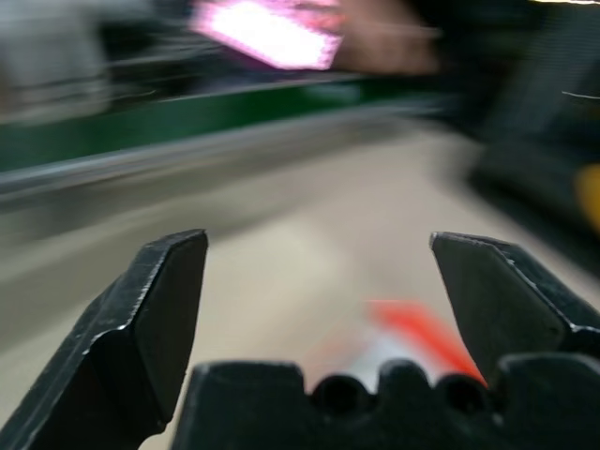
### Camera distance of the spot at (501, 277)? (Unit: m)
Roughly 0.074 m.

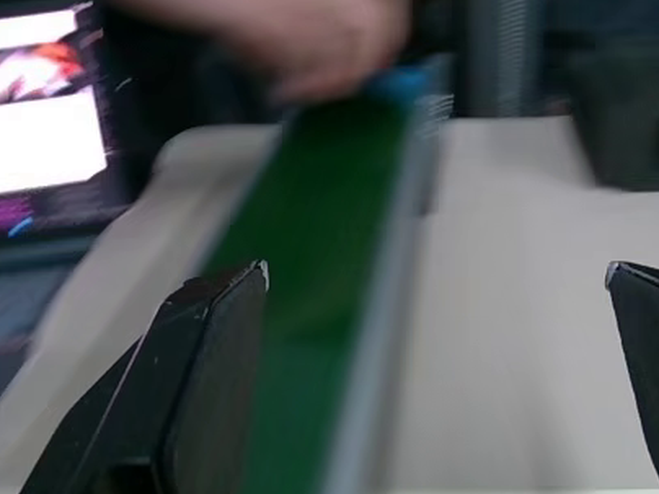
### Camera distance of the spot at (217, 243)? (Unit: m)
Roughly 0.284 m.

